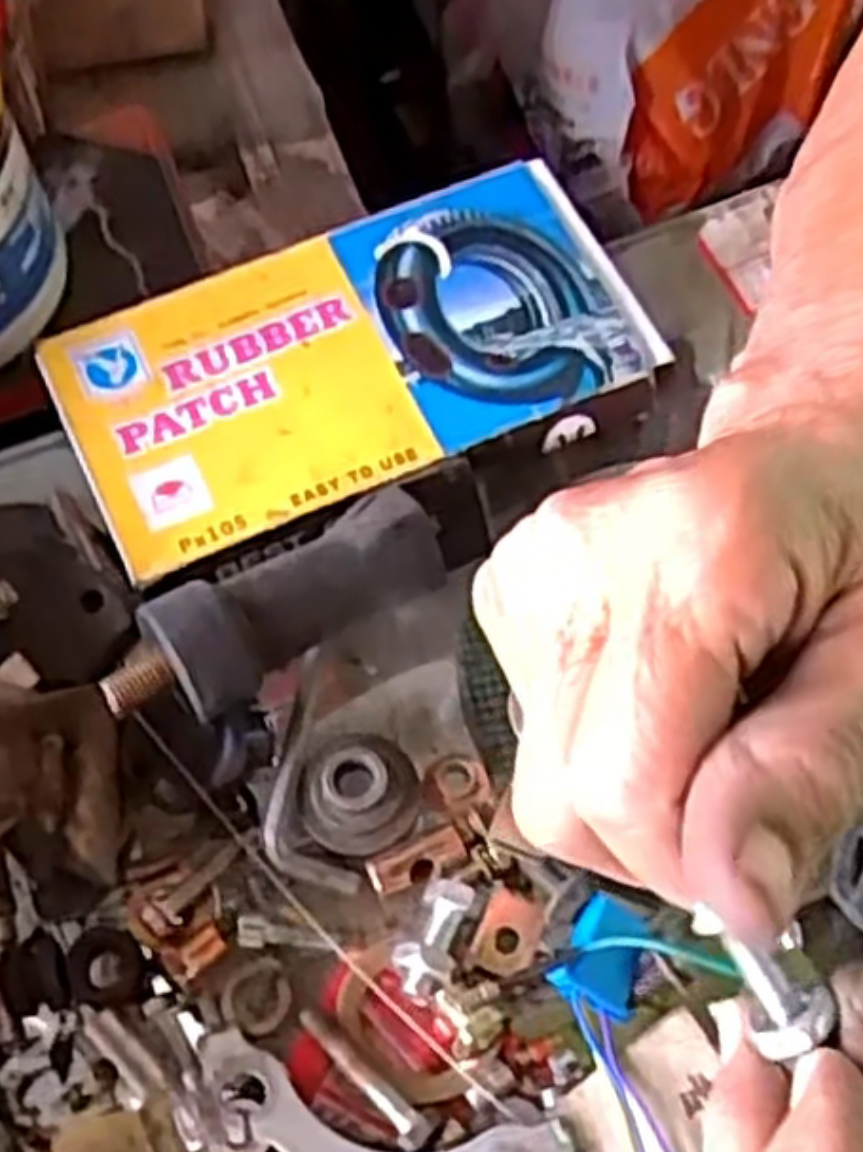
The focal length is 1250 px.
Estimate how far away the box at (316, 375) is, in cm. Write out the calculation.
Edges: (81, 473), (609, 257)
True size ≈ 14.3 cm
Apparent size = √((609 - 81)² + (473 - 257)²) = 570 px
Distance = focal length × true size / apparent size = 1250 × 14.3 / 570 = 31.4 cm
